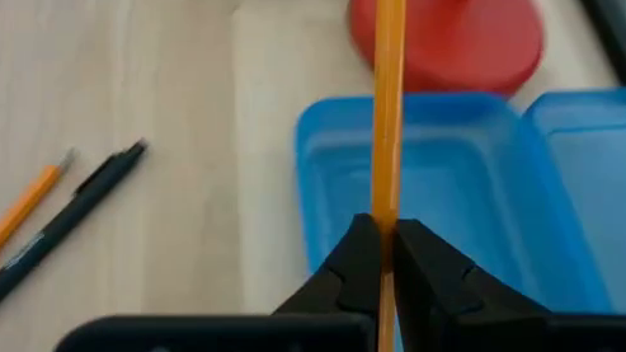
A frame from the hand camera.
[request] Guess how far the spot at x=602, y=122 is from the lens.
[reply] 26.9 centimetres
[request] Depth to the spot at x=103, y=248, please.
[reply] 21.1 centimetres
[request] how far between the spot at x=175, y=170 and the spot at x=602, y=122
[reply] 28.1 centimetres
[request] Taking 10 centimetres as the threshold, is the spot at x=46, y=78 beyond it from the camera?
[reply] Yes
